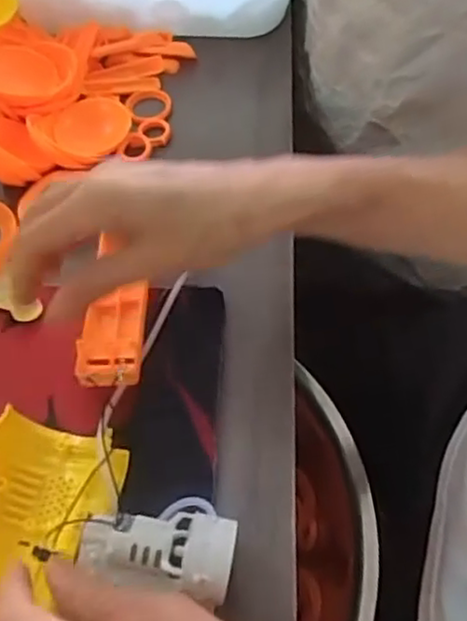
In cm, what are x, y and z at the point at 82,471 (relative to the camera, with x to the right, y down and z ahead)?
(-7.7, 8.1, 34.6)

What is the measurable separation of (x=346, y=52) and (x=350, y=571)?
411 millimetres

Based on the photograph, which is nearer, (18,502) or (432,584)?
(18,502)

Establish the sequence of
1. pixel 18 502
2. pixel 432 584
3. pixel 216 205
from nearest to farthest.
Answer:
pixel 216 205
pixel 18 502
pixel 432 584

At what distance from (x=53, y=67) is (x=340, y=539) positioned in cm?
44.1

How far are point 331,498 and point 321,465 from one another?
3.0cm

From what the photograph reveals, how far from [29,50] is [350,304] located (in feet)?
0.994

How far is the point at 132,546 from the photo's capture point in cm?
29.8

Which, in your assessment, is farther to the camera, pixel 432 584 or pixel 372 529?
pixel 372 529

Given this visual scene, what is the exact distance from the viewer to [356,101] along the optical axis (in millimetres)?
474

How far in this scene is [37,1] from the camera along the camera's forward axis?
0.498 meters

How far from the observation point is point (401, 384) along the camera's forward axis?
0.496 m

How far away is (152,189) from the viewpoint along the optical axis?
11.40 inches

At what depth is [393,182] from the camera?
31.0 centimetres

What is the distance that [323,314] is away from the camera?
1.588ft

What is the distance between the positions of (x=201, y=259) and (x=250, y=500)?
0.438 ft

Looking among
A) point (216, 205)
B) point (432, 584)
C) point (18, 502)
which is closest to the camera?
point (216, 205)

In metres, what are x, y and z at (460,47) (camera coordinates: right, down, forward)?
(0.149, -0.172, 0.407)

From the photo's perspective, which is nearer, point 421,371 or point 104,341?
point 104,341

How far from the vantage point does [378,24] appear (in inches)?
16.59

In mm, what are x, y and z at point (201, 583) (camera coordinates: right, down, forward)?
(-13, 113, 291)

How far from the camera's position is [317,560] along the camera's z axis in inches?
22.19

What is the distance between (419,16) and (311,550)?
1.388 ft
